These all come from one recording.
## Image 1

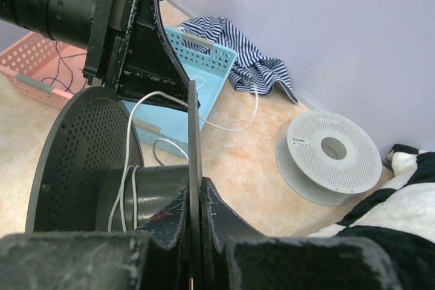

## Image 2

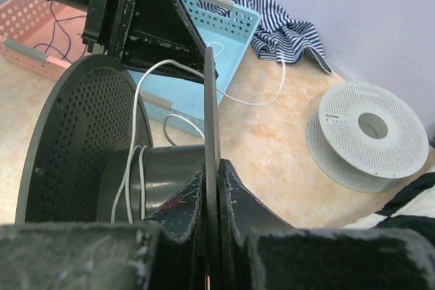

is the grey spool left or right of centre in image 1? right
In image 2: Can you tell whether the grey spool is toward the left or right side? right
